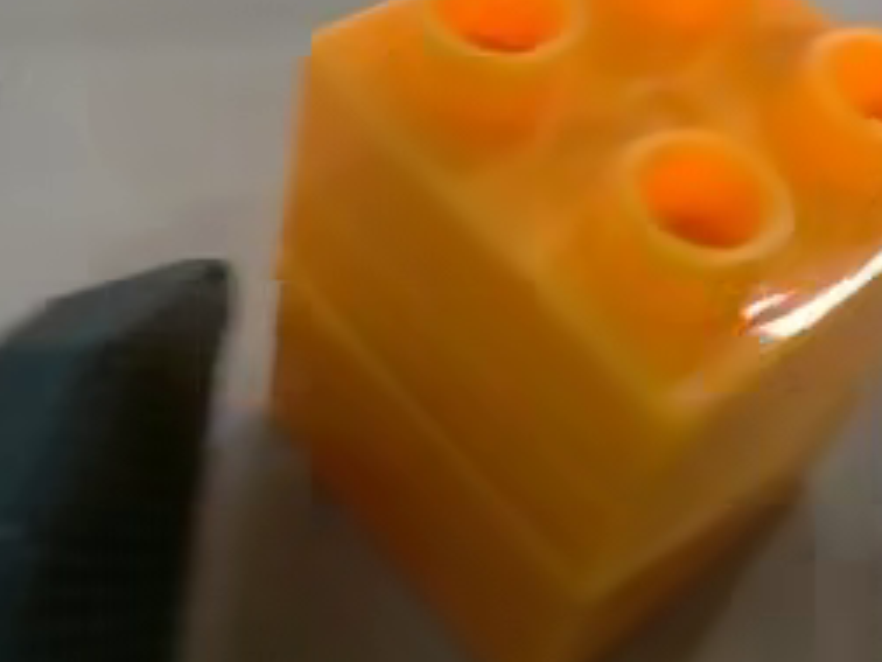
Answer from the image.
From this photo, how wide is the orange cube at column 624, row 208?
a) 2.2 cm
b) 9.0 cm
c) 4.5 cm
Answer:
c
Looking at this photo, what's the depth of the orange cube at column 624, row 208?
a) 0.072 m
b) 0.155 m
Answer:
a
